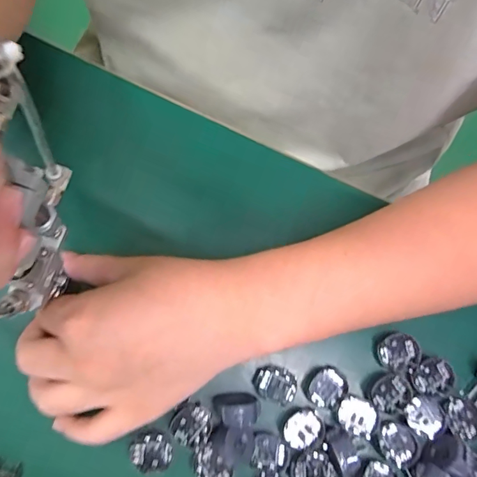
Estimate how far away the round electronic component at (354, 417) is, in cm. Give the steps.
Edges: (337, 409), (376, 424)
Real span: about 2.8 cm
Span in the image = sqrt((376 - 337)^2 + (424 - 409)^2) = 42 px
Focal length: about 450 px
Depth = focal length * real span / span in the image = 450 * 2.8 / 42 = 30.0 cm
